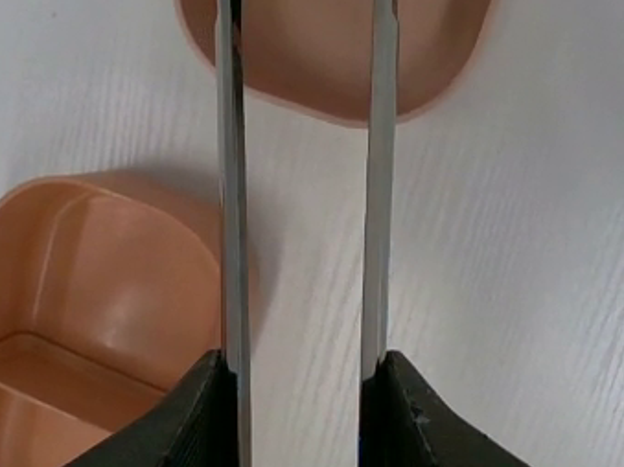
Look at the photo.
the spot at pixel (339, 331) depth from viewpoint: 11.2 in
the spot at pixel (173, 227) to the spot at pixel (586, 217) dist: 6.1 in
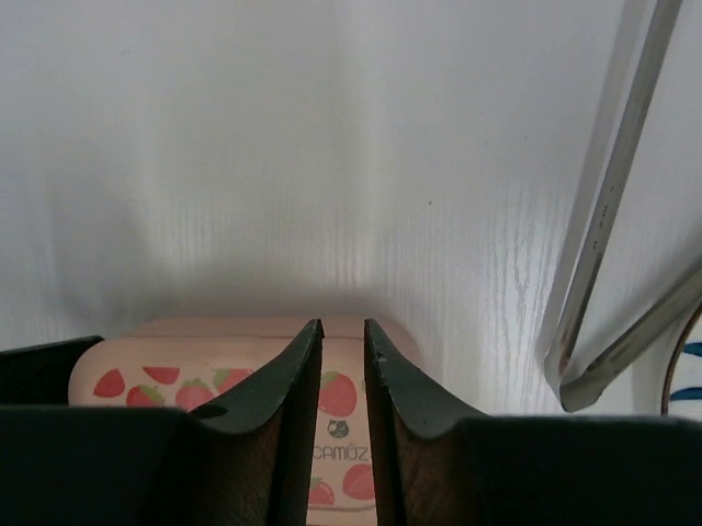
the spot at pixel (451, 111) depth from viewpoint: 8.4 in
the spot at pixel (599, 369) to the spot at pixel (451, 111) dist: 6.0 in
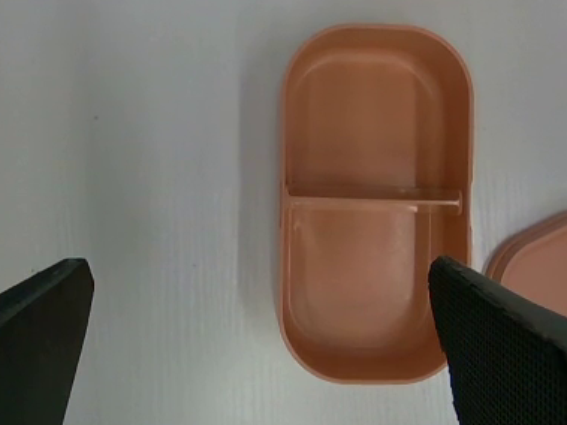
the divided lunch box tray near (377, 204) depth from viewpoint: 13.1 in
the divided lunch box tray near (377, 204) to the spot at pixel (14, 120) dist: 8.5 in
